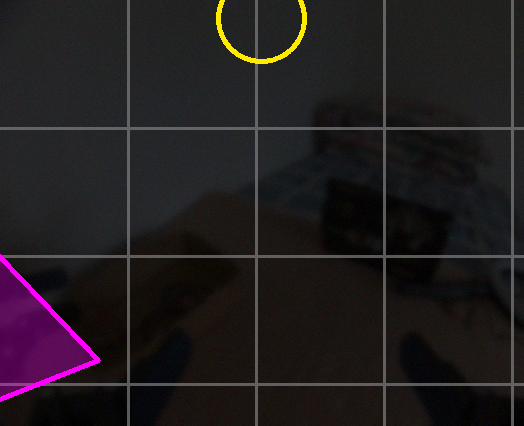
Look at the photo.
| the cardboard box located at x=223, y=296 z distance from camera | 13.7 inches. |
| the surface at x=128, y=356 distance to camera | 11.6 inches. |
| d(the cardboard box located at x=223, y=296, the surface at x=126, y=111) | 16.0 inches. |
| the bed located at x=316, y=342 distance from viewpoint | 12.6 inches. |
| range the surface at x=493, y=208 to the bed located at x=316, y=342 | 40.1 inches. |
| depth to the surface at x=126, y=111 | 17.6 inches. |
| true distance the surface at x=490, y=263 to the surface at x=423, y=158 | 22.5 inches. |
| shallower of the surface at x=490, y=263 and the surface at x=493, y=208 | The surface at x=490, y=263. |
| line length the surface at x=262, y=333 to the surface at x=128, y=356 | 8.1 inches. |
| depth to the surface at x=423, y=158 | 35.7 inches. |
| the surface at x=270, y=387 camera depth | 10.4 inches. |
